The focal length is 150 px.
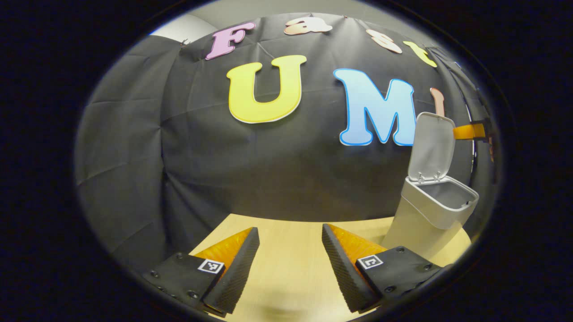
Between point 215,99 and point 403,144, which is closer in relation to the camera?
point 403,144

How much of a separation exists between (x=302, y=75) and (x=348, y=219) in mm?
714

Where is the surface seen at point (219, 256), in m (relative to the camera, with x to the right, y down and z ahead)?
(-0.052, 0.080, 0.080)

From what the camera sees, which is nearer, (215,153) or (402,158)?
(402,158)

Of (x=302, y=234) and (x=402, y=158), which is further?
(x=302, y=234)

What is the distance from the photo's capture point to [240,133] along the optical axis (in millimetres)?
534

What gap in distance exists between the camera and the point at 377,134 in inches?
16.24

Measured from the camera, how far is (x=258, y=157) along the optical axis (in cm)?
54.4

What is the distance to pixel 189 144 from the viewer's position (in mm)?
590

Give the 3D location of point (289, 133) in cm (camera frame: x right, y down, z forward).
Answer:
(1.2, -13.0, 50.2)

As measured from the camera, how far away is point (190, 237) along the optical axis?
0.723 meters

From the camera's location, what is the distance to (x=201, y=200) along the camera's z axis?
2.173 feet

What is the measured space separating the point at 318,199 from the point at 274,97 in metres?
0.492

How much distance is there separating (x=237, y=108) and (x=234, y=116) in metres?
0.040

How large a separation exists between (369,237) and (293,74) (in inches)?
31.04

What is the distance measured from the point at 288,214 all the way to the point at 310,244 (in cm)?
19.5

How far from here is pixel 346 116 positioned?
44.5cm

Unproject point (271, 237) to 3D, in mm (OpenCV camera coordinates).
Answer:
(-59, 323, 499)

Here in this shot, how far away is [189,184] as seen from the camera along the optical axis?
644 mm

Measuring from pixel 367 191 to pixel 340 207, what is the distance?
0.447 ft

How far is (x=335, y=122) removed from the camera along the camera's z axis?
45.8 cm
